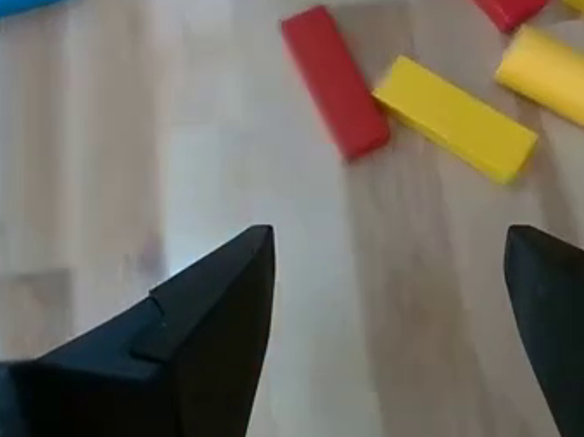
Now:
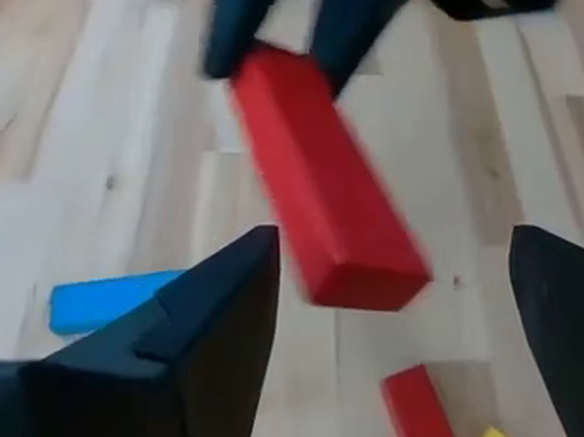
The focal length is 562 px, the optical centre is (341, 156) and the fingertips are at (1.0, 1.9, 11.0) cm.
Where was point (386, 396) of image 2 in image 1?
[284, 38]
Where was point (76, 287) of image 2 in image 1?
out of view
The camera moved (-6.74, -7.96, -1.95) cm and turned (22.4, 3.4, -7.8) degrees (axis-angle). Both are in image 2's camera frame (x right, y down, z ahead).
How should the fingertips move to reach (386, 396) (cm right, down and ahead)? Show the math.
Match in image 1: (284, 38)
Lens distortion: small
Without the rotation = (284, 38) rotated by (-22.4, -3.4, 7.8) degrees = (252, 251)
Shift in y = 251 - 396 = -145 px
Pixels from centre = 251 - 156 = 95 px
Depth = (focal length * move down - pixels from centre * move ahead) / shift = (562 * (-7.96) - 95 * (-1.95)) / (-145) = (-4473.52 - (-185.25)) / (-145) = -4288.27 / (-145) = 29.6 cm
Right of the camera = (x - centre x) * depth / focal length = (386 - 341) * 29.6 / 562 = 2.4 cm
Down from the camera = (y - centre y) * depth / focal length = (396 - 156) * 29.6 / 562 = 12.6 cm
From the fingertips = (right, down, depth) - fingertips = (2.4, 12.6, 29.6) - (1.0, 1.9, 11.0) = (1.4, 10.7, 18.6) cm
If I closed now, would that point be between the fingertips? no
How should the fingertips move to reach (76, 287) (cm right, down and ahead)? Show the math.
Match in image 1: out of view, so can't triangulate
Depth: about 30.8 cm
Right of the camera = (x - centre x) * depth / focal length = (76 - 341) * 30.8 / 562 = -14.5 cm
Down from the camera = (y - centre y) * depth / focal length = (287 - 156) * 30.8 / 562 = 7.2 cm
From the fingertips = (right, down, depth) - fingertips = (-14.5, 7.2, 30.8) - (1.0, 1.9, 11.0) = (-15.5, 5.3, 19.8) cm
If I closed now, would that point be between the fingertips? no
